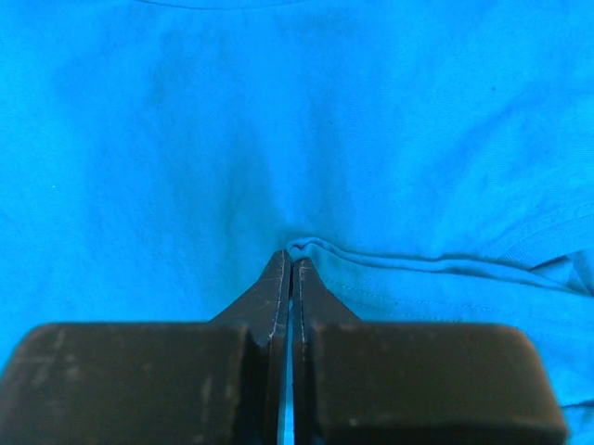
### At what distance from the camera does pixel <275, 301> appear?
1. 44 millimetres
2. 93 millimetres
2.

### what is distance of pixel <32, 169> to the camera
1. 671 millimetres
2. 145 millimetres
3. 312 millimetres
2.

### Relative to the camera, is pixel <14, 141> nearer than pixel <376, 431>?
1. Yes
2. No
2.

### How far is pixel <160, 16> from where the picture was taken?
1. 132 millimetres
2. 253 millimetres
3. 484 millimetres
1.

